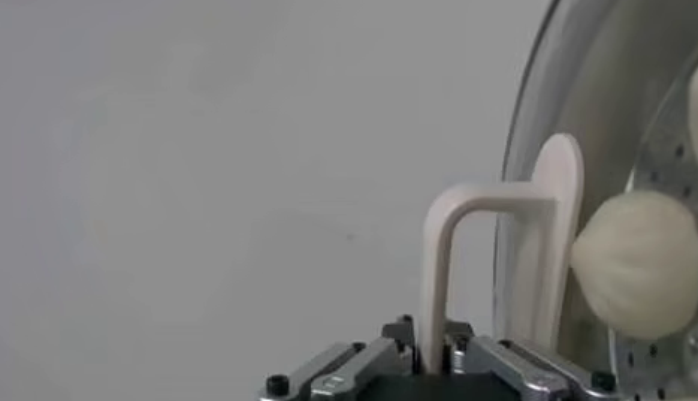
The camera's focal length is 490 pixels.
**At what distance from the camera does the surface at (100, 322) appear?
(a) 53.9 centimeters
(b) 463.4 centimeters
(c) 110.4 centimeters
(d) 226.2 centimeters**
a

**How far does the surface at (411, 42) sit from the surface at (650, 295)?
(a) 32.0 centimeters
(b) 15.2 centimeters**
a

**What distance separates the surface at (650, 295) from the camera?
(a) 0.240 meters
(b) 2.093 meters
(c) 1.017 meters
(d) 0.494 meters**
a

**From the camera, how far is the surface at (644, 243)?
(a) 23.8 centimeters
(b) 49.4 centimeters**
a

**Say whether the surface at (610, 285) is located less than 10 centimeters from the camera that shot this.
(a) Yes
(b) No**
b

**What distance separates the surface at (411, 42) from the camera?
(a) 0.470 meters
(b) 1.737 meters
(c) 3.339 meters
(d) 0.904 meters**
a

